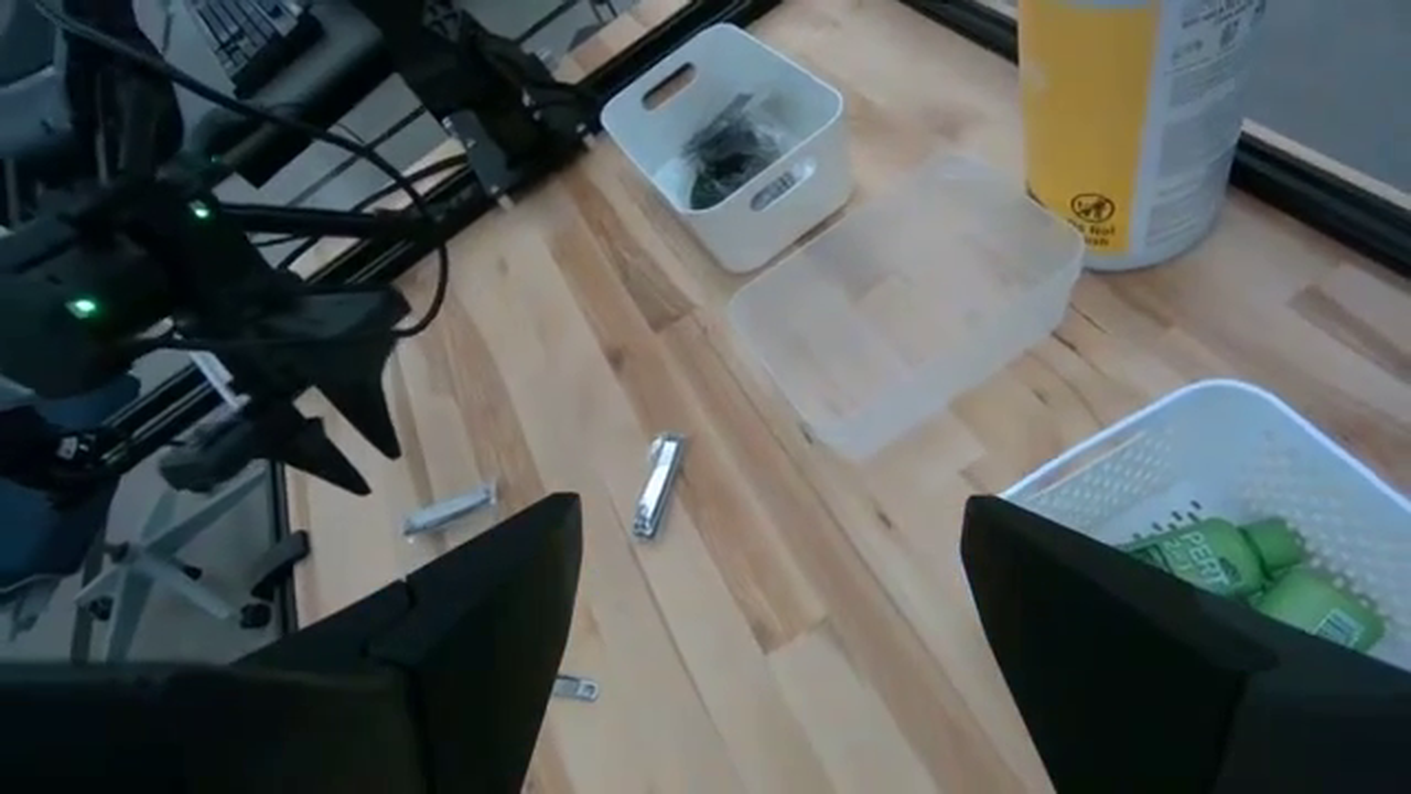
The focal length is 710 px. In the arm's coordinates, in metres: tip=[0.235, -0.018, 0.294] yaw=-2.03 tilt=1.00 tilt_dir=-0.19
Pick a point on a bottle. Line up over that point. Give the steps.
Bottle: pixel (1306, 603)
Going straight down, the gripper lands at: (963, 763)
Gap right in the picture: about 0.155 m
Gap up in the picture: about 0.053 m
Picture right, in the arm's axes = (cos(yaw), sin(yaw)) = (cos(-2.03), sin(-2.03)) = (-0.443, -0.896)
Picture up, in the arm's axes = (-sin(yaw), cos(yaw)) = (0.896, -0.443)
Move = gap right * picture right + gap up * picture up = 0.155 * (-0.443, -0.896) + 0.053 * (0.896, -0.443) = (-0.021, -0.162) m
New position = tip + move = (0.235, -0.018) + (-0.021, -0.162) = (0.214, -0.180) m
Length of the move = sqrt((-0.021)^2 + (-0.162)^2) = 0.163 m
Lined up to begin with (within 0.02 m)? 0.163 >= 0.02, so no
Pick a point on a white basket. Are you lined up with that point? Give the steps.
White basket: pixel (796, 190)
Going straight down, the gripper lands at: (963, 763)
Gap right in the picture: about -0.043 m
Gap up in the picture: about 0.371 m
Picture right, in the arm's axes = (cos(yaw), sin(yaw)) = (cos(-2.03), sin(-2.03)) = (-0.443, -0.896)
Picture up, in the arm's axes = (-sin(yaw), cos(yaw)) = (0.896, -0.443)
Move = gap right * picture right + gap up * picture up = -0.043 * (-0.443, -0.896) + 0.371 * (0.896, -0.443) = (0.351, -0.126) m
New position = tip + move = (0.235, -0.018) + (0.351, -0.126) = (0.586, -0.144) m
Length of the move = sqrt(0.351^2 + (-0.126)^2) = 0.373 m
Lined up (within 0.02 m)? 0.373 >= 0.02, so no
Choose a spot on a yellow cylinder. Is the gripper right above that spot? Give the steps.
Yellow cylinder: pixel (1134, 65)
Going straight down, the gripper lands at: (963, 763)
Gap right in the picture: about 0.140 m
Gap up in the picture: about 0.265 m
Picture right, in the arm's axes = (cos(yaw), sin(yaw)) = (cos(-2.03), sin(-2.03)) = (-0.443, -0.896)
Picture up, in the arm's axes = (-sin(yaw), cos(yaw)) = (0.896, -0.443)
Move = gap right * picture right + gap up * picture up = 0.140 * (-0.443, -0.896) + 0.265 * (0.896, -0.443) = (0.175, -0.243) m
New position = tip + move = (0.235, -0.018) + (0.175, -0.243) = (0.410, -0.261) m
Length of the move = sqrt(0.175^2 + (-0.243)^2) = 0.299 m
Lined up (within 0.02 m)? 0.299 >= 0.02, so no
